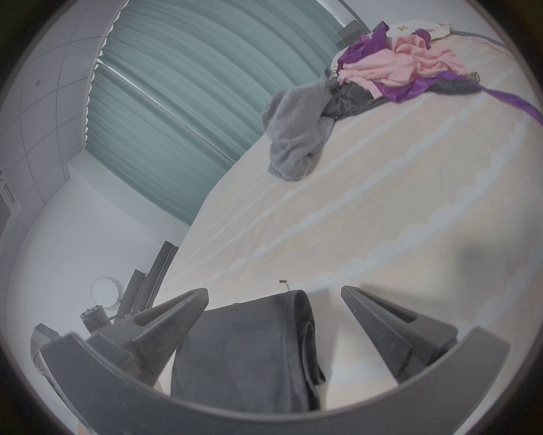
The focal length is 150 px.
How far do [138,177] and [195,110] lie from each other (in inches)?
57.62

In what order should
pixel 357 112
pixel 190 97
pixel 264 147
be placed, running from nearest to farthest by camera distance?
pixel 357 112
pixel 264 147
pixel 190 97

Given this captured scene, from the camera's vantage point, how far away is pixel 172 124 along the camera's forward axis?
122.9 cm

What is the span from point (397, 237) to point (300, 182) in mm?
175

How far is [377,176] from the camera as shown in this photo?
13.3 cm

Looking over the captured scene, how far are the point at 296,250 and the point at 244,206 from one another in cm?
24.6

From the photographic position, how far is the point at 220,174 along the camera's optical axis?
168.1 centimetres

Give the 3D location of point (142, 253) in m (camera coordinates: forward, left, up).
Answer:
(1.855, 2.060, -0.574)

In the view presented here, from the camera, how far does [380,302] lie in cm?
6.0

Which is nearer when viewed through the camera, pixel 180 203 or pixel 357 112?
pixel 357 112

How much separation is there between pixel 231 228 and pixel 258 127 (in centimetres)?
127.9

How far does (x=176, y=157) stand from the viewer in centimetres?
152.4

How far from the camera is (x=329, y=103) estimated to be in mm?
254

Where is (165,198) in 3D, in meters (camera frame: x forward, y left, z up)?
(2.002, 1.660, 0.310)

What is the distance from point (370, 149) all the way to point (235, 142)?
1505mm

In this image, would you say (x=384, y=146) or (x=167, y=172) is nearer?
(x=384, y=146)

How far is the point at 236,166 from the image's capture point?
43.01 inches

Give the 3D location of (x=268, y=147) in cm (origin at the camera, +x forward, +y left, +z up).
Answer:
(60.0, 0.9, 30.4)

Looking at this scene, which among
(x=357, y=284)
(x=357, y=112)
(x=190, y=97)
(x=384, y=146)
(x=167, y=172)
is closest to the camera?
(x=357, y=284)

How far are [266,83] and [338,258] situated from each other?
1.468 m

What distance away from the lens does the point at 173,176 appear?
5.647ft

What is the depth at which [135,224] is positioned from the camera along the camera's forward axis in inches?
72.78
